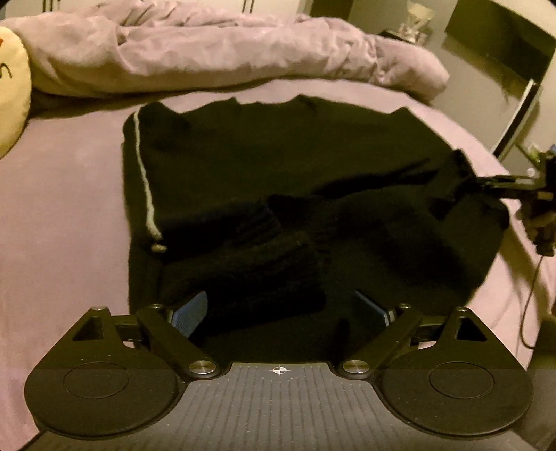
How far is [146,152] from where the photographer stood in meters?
0.23

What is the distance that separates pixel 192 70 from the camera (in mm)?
379

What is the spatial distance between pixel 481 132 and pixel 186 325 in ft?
7.66

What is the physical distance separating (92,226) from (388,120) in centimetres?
52.1

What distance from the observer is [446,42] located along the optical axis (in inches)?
56.25

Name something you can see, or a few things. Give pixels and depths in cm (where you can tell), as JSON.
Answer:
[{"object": "mauve bed cover", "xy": [68, 214], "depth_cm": 20.3}, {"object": "rumpled lilac duvet", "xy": [221, 52], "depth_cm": 40.4}, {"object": "black knit sweater", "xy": [295, 166], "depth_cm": 29.9}, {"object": "yellow plush toy", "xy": [11, 100]}]

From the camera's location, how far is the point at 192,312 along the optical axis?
112 millimetres

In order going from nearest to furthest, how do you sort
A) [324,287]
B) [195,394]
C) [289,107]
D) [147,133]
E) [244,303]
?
[195,394] → [244,303] → [324,287] → [147,133] → [289,107]

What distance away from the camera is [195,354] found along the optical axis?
0.218ft

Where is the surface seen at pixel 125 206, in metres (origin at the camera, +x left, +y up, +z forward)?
(0.154, 0.023, 0.228)

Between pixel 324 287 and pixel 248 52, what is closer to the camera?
pixel 324 287

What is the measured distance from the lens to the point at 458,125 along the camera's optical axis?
682 mm

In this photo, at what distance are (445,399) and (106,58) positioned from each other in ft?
1.67

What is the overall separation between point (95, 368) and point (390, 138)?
45.6 cm

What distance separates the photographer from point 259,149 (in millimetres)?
308

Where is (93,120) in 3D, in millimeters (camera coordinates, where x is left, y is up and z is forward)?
(305, 180, 317)

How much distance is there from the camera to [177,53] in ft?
1.16

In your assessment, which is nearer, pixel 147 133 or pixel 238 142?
pixel 147 133
